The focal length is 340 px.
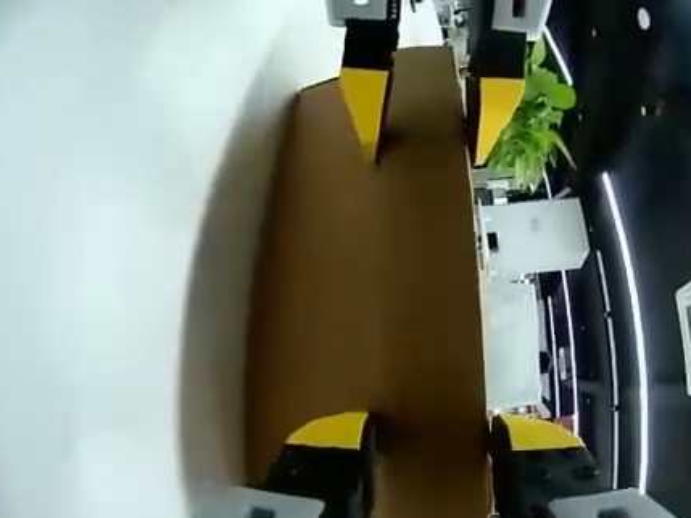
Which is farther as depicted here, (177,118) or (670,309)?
(670,309)

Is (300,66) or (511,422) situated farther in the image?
(300,66)

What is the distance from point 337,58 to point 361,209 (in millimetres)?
240

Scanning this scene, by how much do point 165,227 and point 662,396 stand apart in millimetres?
3958

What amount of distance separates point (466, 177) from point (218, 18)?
0.175m

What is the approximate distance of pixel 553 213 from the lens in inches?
162.30

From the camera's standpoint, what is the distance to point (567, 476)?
0.191 ft

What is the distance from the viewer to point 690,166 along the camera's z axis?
167.7 centimetres

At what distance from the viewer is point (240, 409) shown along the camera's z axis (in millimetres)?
161

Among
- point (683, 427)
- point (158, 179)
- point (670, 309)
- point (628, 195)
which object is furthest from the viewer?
point (628, 195)

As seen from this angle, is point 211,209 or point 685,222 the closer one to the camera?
point 211,209

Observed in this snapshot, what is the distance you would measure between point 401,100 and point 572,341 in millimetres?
5236

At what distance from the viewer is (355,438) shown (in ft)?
0.311

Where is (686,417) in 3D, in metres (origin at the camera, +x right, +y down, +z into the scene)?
(2.952, 1.475, 1.596)

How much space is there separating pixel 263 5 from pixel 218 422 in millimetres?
268

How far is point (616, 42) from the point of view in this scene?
2.360 metres

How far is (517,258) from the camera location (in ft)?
14.116

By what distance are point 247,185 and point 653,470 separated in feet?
13.947

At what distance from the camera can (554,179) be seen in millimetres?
4245

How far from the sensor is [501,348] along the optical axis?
42.52 inches

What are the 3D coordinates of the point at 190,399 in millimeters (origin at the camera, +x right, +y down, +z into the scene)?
(-74, 62, 135)

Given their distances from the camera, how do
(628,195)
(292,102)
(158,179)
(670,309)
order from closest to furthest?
(158,179), (292,102), (670,309), (628,195)

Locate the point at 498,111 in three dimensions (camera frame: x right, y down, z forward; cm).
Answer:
(6.8, -7.0, 13.6)
